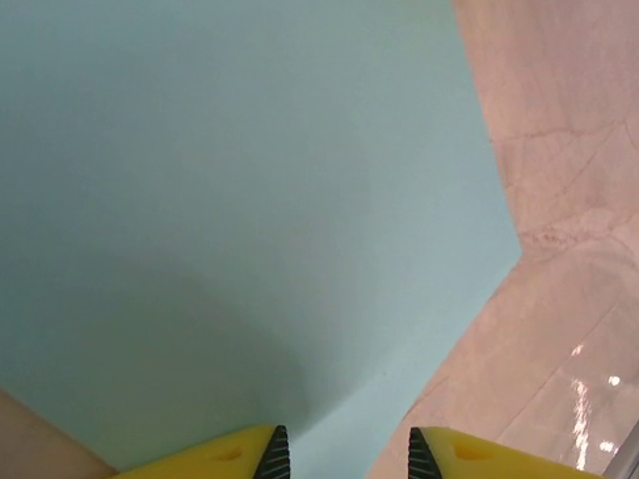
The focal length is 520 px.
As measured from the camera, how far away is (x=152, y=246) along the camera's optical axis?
7.1cm

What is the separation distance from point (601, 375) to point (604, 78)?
0.384 feet

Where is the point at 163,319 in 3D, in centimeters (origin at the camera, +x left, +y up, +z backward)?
(2.2, -1.2, -7.4)

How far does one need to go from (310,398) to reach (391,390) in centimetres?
2.4

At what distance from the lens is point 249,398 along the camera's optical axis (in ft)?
0.286

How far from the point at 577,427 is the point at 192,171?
0.186m

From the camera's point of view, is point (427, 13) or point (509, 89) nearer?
point (427, 13)

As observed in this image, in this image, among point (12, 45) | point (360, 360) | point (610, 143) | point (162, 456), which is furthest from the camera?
point (610, 143)

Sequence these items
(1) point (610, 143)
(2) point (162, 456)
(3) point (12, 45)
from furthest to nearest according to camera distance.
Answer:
(1) point (610, 143) > (2) point (162, 456) > (3) point (12, 45)

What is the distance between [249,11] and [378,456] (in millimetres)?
93

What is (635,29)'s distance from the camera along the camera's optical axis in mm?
148

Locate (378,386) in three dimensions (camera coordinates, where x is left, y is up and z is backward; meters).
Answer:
(-0.013, -0.031, -0.108)

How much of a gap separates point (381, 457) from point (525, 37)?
0.329ft

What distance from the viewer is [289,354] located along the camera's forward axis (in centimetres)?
9.1

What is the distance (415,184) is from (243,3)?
47 mm

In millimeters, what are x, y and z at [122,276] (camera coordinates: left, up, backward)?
(26, -5, -69)

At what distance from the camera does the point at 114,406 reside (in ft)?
0.237

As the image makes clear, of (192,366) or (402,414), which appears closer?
(192,366)

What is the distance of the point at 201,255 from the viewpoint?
7.6 cm

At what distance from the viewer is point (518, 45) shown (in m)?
0.114

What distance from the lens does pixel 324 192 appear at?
0.289ft

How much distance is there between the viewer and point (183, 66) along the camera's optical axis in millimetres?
69

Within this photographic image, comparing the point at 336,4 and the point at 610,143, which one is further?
the point at 610,143
